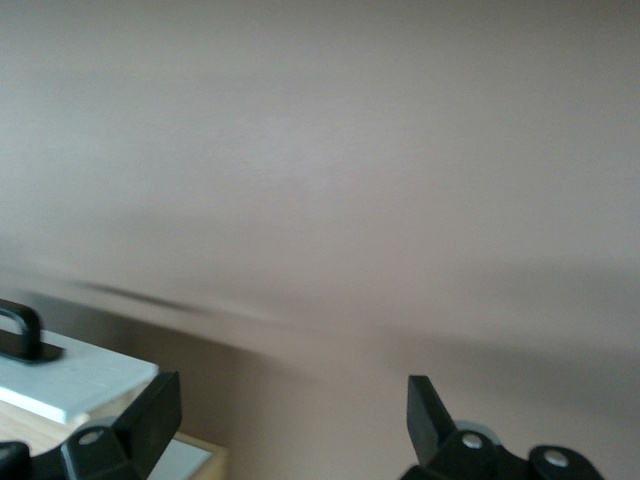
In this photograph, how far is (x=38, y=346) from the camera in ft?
0.952

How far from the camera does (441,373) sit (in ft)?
1.088

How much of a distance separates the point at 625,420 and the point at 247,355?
0.322m

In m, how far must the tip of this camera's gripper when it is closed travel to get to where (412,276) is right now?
0.192

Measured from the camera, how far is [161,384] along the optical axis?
0.447ft

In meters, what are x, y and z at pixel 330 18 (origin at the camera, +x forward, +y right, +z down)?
(0.334, 0.007, -0.194)

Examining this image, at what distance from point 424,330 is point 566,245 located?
5.09 inches

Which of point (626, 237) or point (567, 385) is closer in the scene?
point (626, 237)

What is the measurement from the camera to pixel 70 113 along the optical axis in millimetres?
438

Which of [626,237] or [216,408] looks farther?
[216,408]

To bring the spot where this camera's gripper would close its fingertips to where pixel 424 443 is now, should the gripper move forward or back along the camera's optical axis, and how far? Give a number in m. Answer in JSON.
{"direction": "back", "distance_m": 0.042}

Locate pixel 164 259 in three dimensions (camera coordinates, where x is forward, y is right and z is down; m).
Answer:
(0.412, -0.169, 0.019)

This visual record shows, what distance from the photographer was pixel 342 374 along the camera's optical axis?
36.0 cm

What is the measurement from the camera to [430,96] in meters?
0.314

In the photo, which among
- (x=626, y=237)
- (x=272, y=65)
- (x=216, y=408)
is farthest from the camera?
(x=216, y=408)

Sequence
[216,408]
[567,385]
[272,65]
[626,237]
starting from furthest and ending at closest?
[216,408], [272,65], [567,385], [626,237]

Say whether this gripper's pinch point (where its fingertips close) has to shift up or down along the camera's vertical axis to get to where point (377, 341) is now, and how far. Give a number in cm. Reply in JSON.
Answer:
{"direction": "down", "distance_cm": 3.0}

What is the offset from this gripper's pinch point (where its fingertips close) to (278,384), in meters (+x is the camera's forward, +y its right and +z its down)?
(0.219, -0.033, 0.082)

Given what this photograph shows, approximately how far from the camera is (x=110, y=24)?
0.407 meters

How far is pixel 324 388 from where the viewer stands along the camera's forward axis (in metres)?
0.368

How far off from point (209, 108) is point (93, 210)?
0.188 m

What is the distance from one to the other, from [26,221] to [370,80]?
1.474ft

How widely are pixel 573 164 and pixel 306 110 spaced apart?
22.0 cm

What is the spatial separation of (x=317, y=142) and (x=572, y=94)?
0.660ft

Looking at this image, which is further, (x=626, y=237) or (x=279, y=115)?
(x=279, y=115)

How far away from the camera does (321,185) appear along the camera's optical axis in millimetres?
350

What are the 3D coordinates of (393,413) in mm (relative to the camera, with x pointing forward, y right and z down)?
(348, 64, 155)
